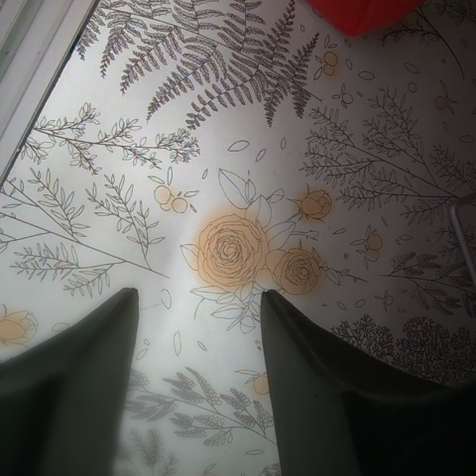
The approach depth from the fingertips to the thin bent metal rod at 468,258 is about 8.3 centimeters.
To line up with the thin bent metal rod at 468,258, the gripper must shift right.
